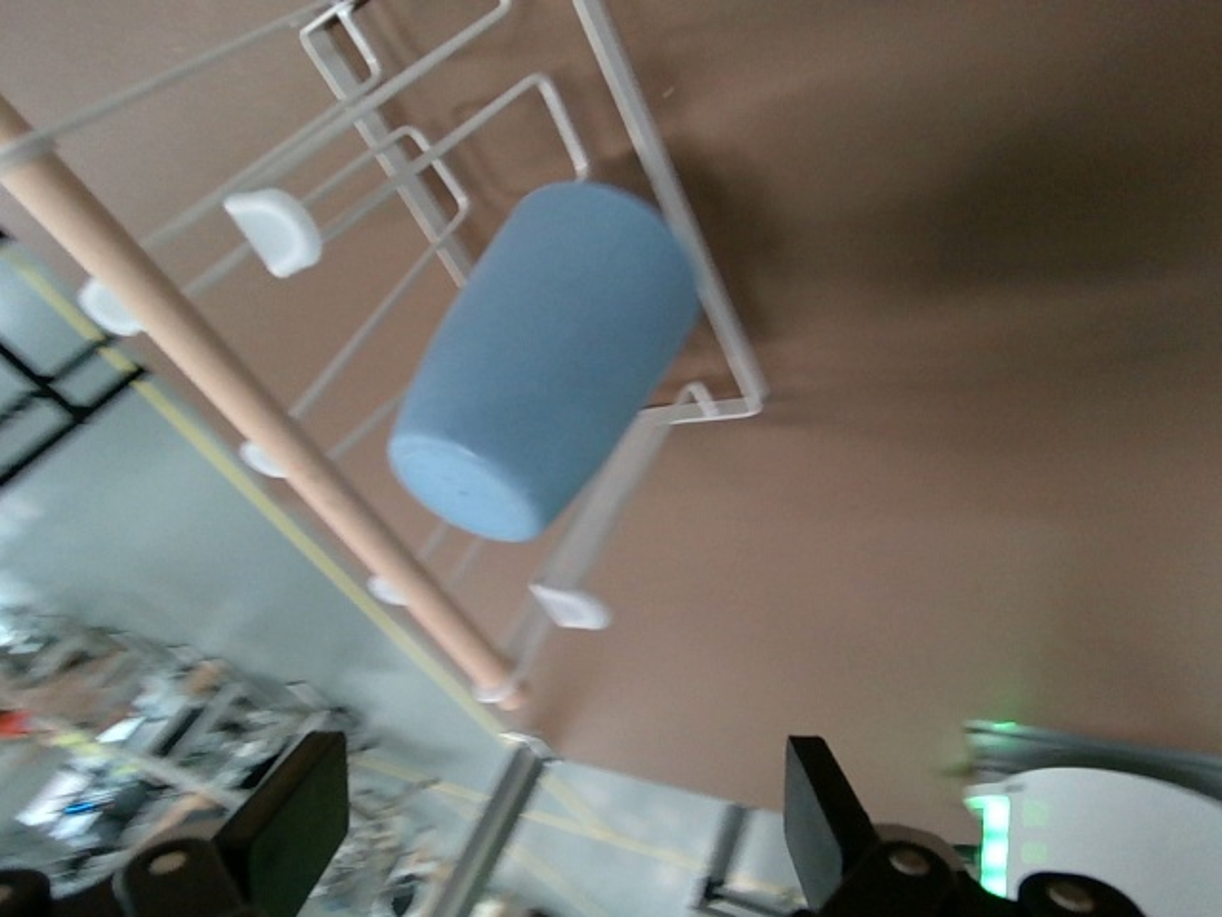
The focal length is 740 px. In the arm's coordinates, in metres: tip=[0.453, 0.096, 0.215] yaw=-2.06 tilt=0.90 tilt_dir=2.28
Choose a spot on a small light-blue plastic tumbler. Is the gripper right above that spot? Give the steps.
Small light-blue plastic tumbler: at (543, 362)
Where the gripper would land: (810, 234)
Gap right in the picture ≈ -0.052 m
Gap up in the picture ≈ 0.017 m (measured in the arm's xy plane; from this camera angle, the point appears below the landing spot)
Picture right, in the arm's axes = (cos(yaw), sin(yaw)) = (cos(-2.06), sin(-2.06)) = (-0.470, -0.883)
Picture up, in the arm's axes = (-sin(yaw), cos(yaw)) = (0.883, -0.470)
Move = gap right × picture right + gap up × picture up = -0.052 × (-0.470, -0.883) + 0.017 × (0.883, -0.470) = (0.039, 0.038) m
Goal = tip + move = (0.453, 0.096) + (0.039, 0.038) = (0.492, 0.134) m
Length of the move = √(0.039² + 0.038²) = 0.054 m
Lined up (within 0.02 m)? 0.054 ≥ 0.02, so no
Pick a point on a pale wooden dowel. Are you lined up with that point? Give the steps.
Pale wooden dowel: at (249, 404)
Where the gripper would land: (810, 234)
Gap right in the picture ≈ -0.123 m
Gap up in the picture ≈ 0.015 m (measured in the arm's xy plane; from this camera angle, the point appears below the landing spot)
Picture right, in the arm's axes = (cos(yaw), sin(yaw)) = (cos(-2.06), sin(-2.06)) = (-0.470, -0.883)
Picture up, in the arm's axes = (-sin(yaw), cos(yaw)) = (0.883, -0.470)
Move = gap right × picture right + gap up × picture up = -0.123 × (-0.470, -0.883) + 0.015 × (0.883, -0.470) = (0.071, 0.102) m
Goal = tip + move = (0.453, 0.096) + (0.071, 0.102) = (0.524, 0.198) m
Length of the move = √(0.071² + 0.102²) = 0.124 m
Lined up (within 0.02 m)? 0.124 ≥ 0.02, so no
